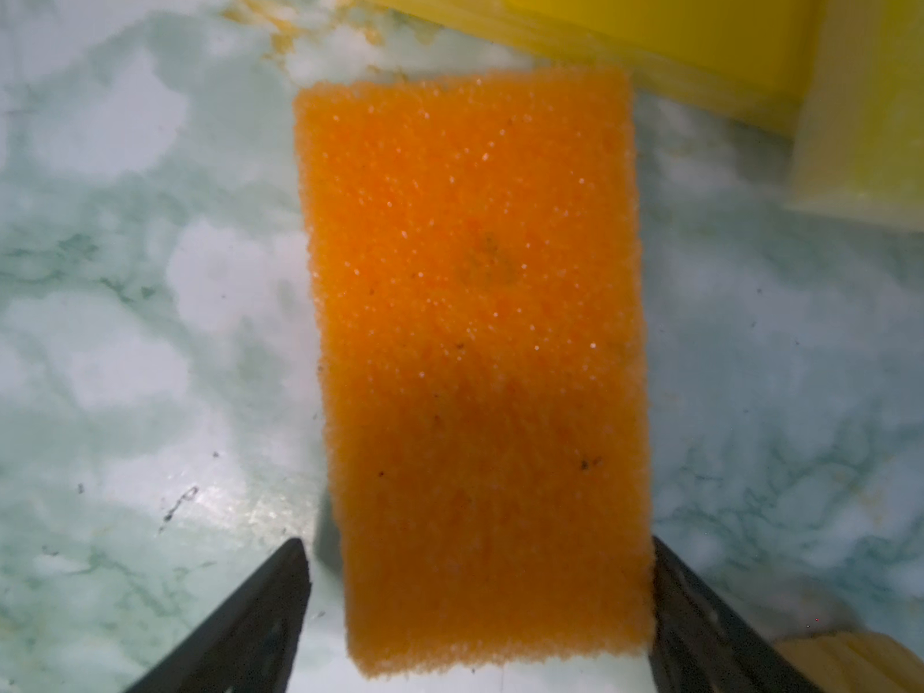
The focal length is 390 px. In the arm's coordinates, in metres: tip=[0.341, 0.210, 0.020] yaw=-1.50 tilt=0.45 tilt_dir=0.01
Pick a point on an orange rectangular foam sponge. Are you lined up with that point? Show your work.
Orange rectangular foam sponge: at (467, 181)
Where the gripper would land: (460, 560)
Gap right in the picture ≈ 0.000 m
Gap up in the picture ≈ 0.081 m
Picture right, in the arm's axes = (cos(yaw), sin(yaw)) = (cos(-1.50), sin(-1.50)) = (0.071, -0.997)
Picture up, in the arm's axes = (-sin(yaw), cos(yaw)) = (0.997, 0.071)
Move = gap right × picture right + gap up × picture up = 0.000 × (0.071, -0.997) + 0.081 × (0.997, 0.071) = (0.081, 0.006) m
Goal = tip + move = (0.341, 0.210) + (0.081, 0.006) = (0.422, 0.216) m
Length of the move = √(0.081² + 0.006²) = 0.081 m
Lined up (within 0.02 m)? 0.081 ≥ 0.02, so no
